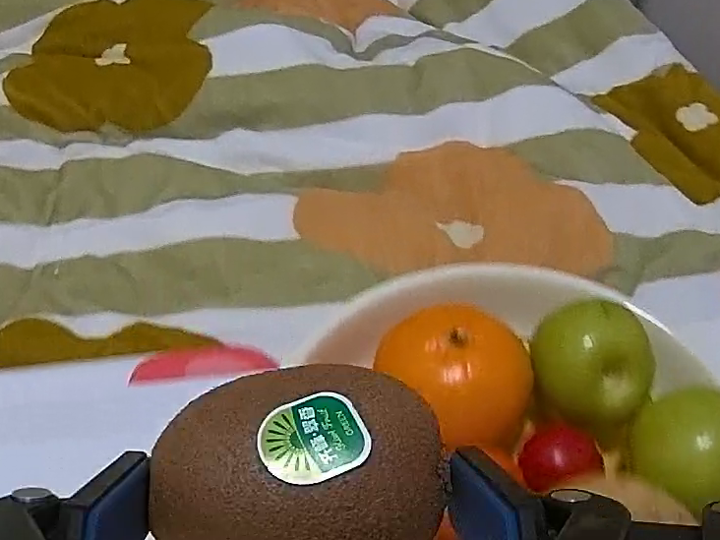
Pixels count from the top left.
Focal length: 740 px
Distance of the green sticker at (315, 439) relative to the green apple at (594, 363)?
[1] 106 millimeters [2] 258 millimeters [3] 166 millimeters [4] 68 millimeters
3
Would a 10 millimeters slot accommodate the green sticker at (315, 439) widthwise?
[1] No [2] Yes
1
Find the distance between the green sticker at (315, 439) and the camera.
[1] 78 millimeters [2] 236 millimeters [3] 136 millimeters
3
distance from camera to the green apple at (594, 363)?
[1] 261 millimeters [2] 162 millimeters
1
